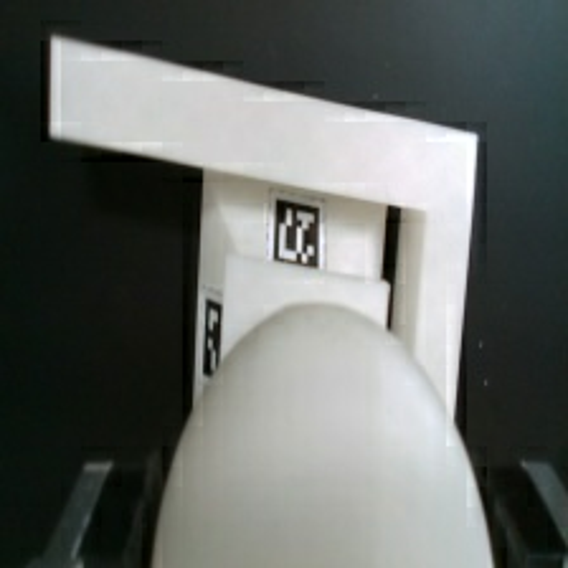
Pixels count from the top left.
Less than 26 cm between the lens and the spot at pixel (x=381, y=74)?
yep
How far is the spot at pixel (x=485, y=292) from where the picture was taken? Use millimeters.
~206 mm
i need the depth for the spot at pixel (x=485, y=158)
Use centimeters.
~20.0 cm
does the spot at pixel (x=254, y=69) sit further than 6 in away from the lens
yep
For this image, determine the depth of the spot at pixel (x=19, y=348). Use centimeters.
~19.1 cm
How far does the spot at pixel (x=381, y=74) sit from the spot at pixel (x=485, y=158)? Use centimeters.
~5.8 cm
